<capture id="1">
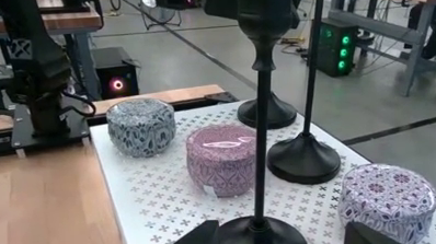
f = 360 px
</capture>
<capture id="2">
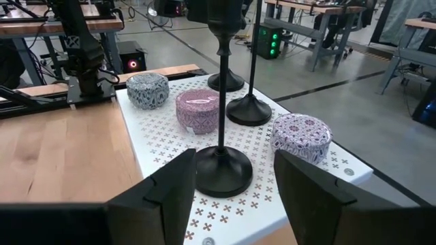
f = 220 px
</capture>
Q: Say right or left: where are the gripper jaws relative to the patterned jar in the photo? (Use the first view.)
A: left
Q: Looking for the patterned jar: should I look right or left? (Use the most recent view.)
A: right
